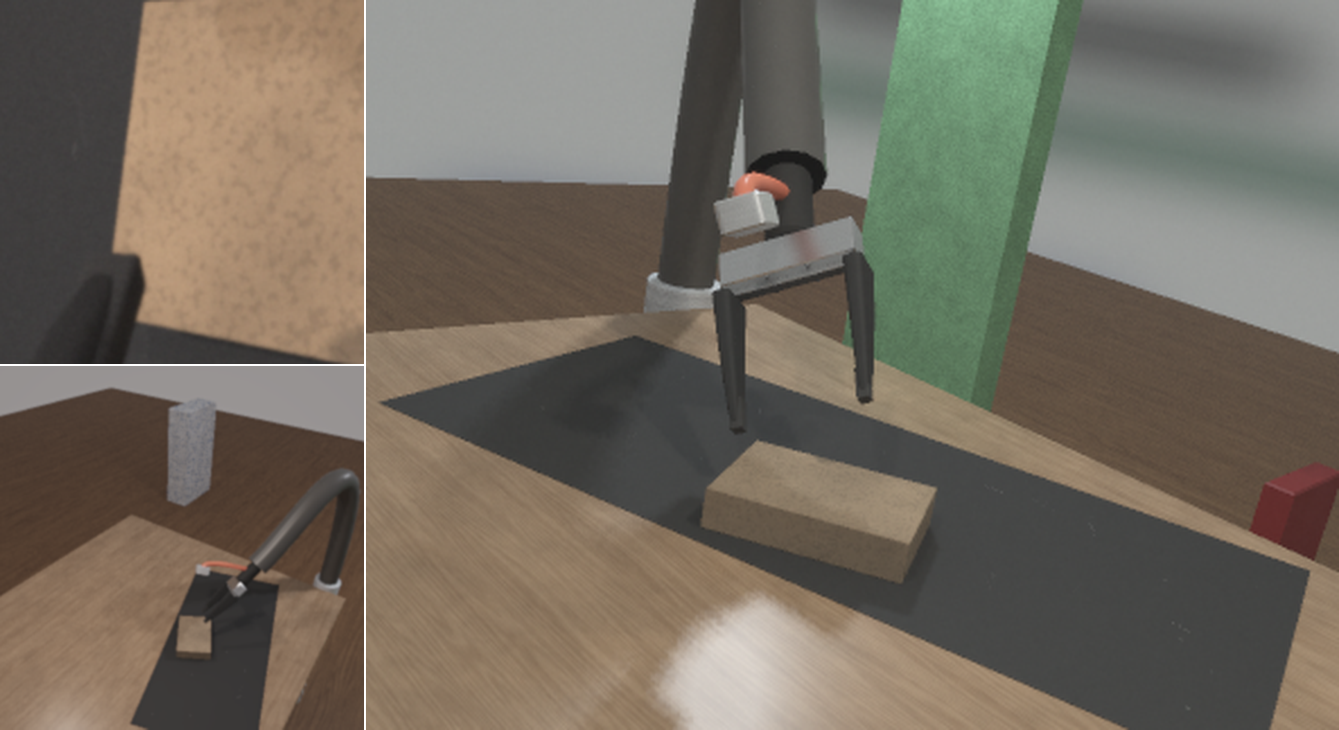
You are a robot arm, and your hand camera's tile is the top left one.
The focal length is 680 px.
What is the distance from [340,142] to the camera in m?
0.175

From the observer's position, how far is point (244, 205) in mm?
192

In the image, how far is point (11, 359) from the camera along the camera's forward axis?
291mm

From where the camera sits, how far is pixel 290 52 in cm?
18.6

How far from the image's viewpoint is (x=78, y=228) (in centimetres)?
27.5

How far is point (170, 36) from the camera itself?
0.214m
